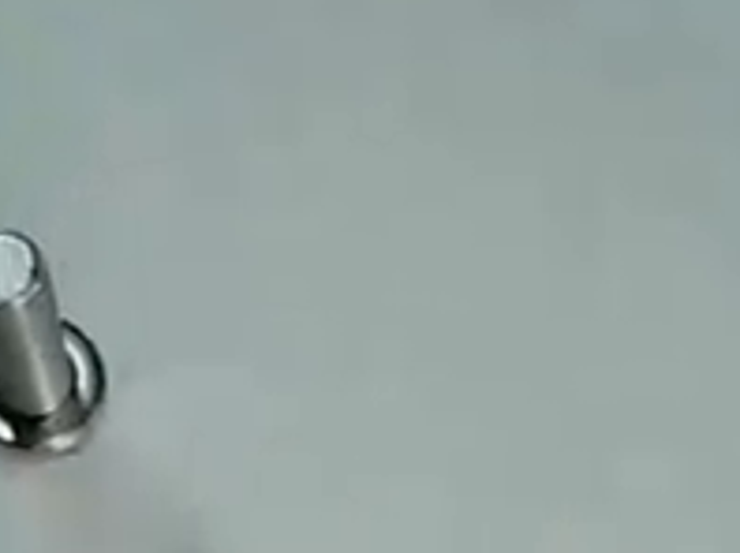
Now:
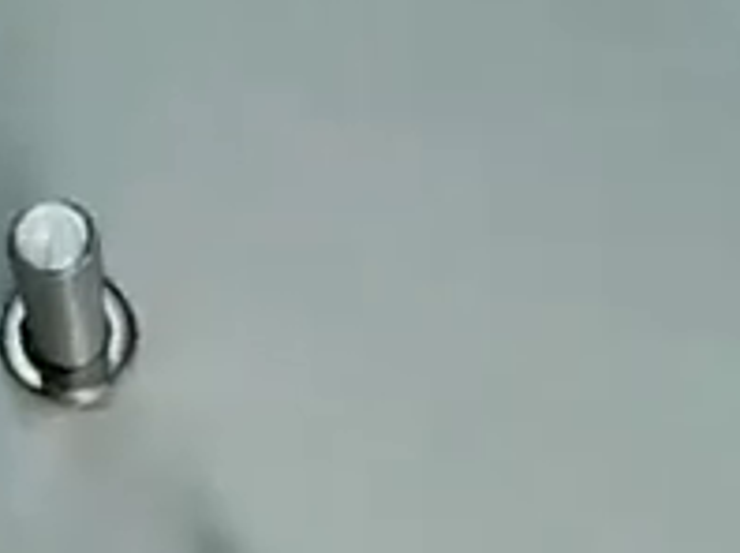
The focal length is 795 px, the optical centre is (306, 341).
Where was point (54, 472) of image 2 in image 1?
[33, 523]
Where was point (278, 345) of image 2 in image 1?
[248, 366]
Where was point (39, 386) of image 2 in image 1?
[11, 439]
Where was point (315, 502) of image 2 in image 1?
[309, 520]
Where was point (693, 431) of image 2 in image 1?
[688, 393]
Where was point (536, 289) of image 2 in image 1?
[504, 274]
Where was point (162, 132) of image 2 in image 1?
[102, 170]
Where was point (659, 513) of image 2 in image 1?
[668, 481]
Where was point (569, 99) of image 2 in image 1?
[509, 84]
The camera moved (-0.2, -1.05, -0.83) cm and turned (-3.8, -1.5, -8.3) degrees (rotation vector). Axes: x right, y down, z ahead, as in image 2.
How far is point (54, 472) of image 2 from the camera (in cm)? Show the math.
Same point in image 1: (33, 523)
Lens distortion: too large to triangulate
Depth ~ 19.3 cm
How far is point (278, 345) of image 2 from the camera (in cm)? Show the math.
Same point in image 1: (248, 366)
Lens distortion: small
Corrected for the turn = (248, 366) rotated by (3.8, 1.5, 8.3) degrees = (270, 306)
Parallax in y = 306 - 345 = -39 px
Pixels from centre = 306 - 341 = -35 px
Depth = (focal length * move down - pixels from centre * move ahead) / parallax = (795 * (-1.05) - (-35) * (-0.83)) / (-39) = (-834.75 - 29.05) / (-39) = -863.8 / (-39) = 22.1 cm
